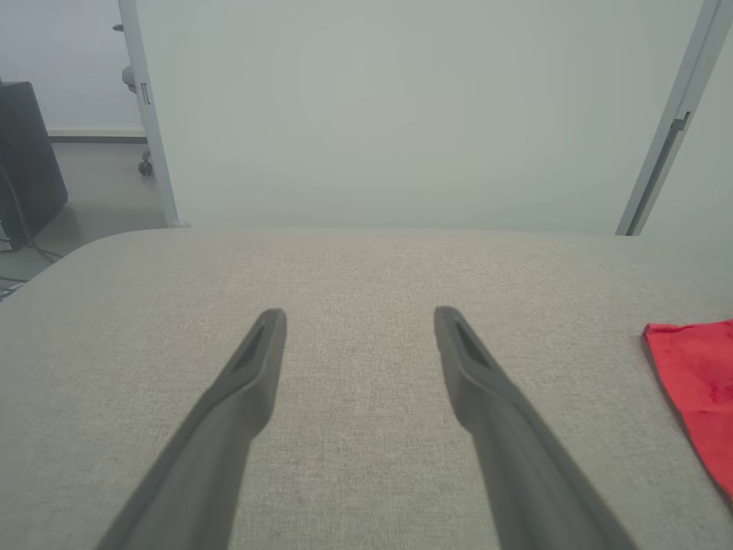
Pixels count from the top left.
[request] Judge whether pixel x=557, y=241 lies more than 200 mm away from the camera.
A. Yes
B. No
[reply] A. Yes
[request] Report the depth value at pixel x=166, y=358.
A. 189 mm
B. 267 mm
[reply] B. 267 mm
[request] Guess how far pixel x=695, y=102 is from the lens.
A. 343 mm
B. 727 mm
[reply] B. 727 mm
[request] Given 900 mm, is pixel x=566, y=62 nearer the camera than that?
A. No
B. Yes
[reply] B. Yes
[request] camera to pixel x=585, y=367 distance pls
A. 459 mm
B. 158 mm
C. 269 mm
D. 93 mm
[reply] C. 269 mm
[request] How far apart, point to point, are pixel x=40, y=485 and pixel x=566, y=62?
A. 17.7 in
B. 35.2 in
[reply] B. 35.2 in
